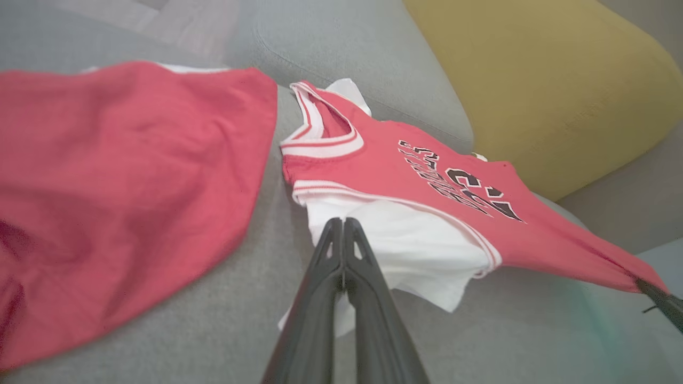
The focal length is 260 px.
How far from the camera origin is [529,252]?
22.2cm

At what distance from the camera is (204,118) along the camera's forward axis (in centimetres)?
16.7

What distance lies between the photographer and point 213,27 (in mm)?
928

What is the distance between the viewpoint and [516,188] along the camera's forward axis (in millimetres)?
367

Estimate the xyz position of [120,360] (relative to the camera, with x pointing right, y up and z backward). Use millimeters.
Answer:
(-100, -71, -113)

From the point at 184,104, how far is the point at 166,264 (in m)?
0.103

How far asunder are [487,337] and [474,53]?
79.7 cm

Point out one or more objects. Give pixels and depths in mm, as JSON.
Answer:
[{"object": "yellow cushion", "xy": [533, 80], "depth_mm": 572}]

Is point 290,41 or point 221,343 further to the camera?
point 290,41

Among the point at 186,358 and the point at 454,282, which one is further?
the point at 454,282

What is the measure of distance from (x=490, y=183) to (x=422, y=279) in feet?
0.859

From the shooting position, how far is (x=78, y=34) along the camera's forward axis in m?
0.220

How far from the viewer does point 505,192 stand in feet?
1.141

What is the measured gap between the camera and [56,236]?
0.336 ft

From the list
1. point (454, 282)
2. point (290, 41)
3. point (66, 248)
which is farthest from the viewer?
point (290, 41)

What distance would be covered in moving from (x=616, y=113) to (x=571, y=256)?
417mm

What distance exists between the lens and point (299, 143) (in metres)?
0.224

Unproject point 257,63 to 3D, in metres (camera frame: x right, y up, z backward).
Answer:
(-0.132, 0.222, -0.409)
